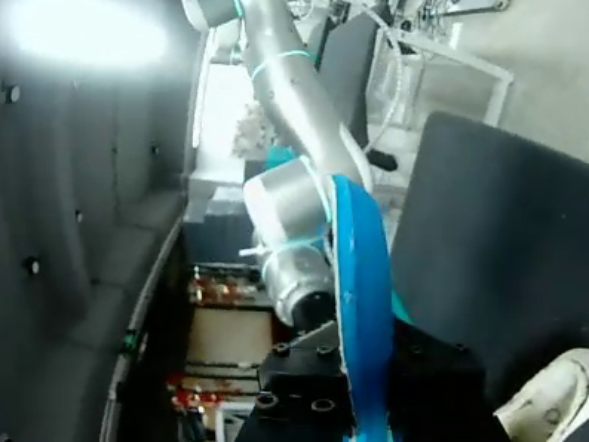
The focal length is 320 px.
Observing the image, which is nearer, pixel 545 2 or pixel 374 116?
pixel 545 2

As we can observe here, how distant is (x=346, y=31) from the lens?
1394mm

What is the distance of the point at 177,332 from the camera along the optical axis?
384.3 cm

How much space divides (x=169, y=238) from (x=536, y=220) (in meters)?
5.331

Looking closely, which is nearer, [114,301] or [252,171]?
[252,171]

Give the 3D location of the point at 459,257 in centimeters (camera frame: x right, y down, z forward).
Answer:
(26.0, 6.1, 44.9)

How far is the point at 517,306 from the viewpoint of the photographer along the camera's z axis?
31.3cm

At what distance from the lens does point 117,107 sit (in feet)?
11.212

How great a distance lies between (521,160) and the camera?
0.321 metres

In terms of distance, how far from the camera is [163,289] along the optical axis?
4.351m

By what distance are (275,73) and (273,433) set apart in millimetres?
396

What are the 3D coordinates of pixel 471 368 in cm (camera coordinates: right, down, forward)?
(4.7, 4.3, 7.1)

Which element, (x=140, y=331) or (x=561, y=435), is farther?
(x=140, y=331)

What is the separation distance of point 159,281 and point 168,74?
126.69 inches

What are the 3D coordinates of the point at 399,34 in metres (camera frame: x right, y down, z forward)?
(0.369, -0.719, 1.001)

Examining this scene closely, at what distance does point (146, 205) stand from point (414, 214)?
5078 mm

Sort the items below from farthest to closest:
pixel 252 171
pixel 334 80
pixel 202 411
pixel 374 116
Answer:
pixel 374 116, pixel 202 411, pixel 252 171, pixel 334 80

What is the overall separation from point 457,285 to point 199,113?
5390 millimetres

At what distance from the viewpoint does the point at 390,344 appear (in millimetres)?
84

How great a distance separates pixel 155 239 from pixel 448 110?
4.231 meters

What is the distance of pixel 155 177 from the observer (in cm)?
516.0

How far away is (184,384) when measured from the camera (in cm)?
245.4

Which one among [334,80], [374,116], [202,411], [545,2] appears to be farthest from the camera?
[374,116]
